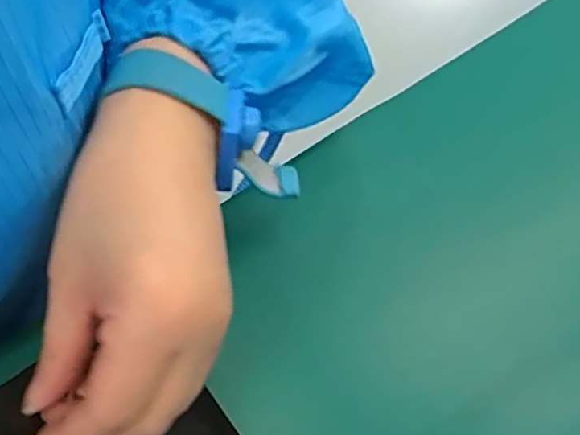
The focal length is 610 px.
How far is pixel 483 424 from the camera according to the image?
0.832 meters

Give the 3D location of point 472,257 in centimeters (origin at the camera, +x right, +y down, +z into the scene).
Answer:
(24.6, 6.3, 89.7)

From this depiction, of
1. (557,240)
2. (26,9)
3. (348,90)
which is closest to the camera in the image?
(26,9)

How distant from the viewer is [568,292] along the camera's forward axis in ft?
2.636

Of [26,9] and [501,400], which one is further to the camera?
[501,400]

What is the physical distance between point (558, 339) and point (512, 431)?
13.2cm

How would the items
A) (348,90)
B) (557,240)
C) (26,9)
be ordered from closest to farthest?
(26,9)
(348,90)
(557,240)

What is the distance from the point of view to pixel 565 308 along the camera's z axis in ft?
2.624

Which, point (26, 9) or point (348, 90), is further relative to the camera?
point (348, 90)

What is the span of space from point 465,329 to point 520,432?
15.4 centimetres

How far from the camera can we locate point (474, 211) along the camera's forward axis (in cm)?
89.3

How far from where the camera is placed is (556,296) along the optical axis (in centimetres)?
81.6

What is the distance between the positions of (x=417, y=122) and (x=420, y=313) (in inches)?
10.92

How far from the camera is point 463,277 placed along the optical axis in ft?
2.946

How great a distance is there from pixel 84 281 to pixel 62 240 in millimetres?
17

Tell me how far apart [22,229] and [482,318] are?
762 millimetres

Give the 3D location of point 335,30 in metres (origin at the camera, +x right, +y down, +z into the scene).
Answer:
(0.016, -0.075, 0.276)

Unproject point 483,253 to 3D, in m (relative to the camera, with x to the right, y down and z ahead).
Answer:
(0.257, 0.057, 0.885)

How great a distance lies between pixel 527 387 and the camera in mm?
821

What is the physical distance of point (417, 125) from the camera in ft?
3.153

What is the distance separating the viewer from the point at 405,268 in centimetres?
94.4

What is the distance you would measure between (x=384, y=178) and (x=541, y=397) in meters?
0.378
